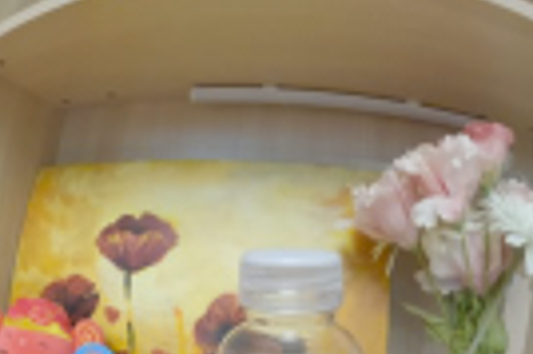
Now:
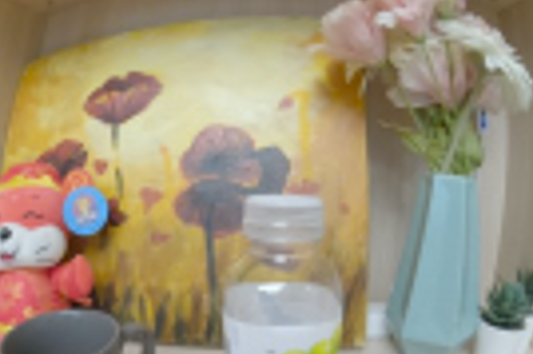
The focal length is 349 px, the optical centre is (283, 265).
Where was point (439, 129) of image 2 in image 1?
[465, 315]
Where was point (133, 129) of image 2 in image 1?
[145, 281]
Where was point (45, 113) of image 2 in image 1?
[57, 236]
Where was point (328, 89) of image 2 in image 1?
[353, 259]
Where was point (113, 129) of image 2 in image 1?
[125, 276]
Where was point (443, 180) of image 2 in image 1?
out of view
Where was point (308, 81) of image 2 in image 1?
[332, 249]
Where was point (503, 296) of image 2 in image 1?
out of view
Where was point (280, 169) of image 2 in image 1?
hidden
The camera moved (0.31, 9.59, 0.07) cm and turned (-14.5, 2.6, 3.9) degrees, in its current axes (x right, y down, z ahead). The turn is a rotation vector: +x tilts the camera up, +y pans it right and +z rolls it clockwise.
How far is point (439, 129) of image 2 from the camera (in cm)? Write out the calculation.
Same point in image 1: (465, 315)
Lens distortion: too large to triangulate
Depth by eye ≈ 29.8 cm
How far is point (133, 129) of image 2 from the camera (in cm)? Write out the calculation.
Same point in image 1: (145, 281)
Lens distortion: too large to triangulate
Depth by eye ≈ 35.9 cm
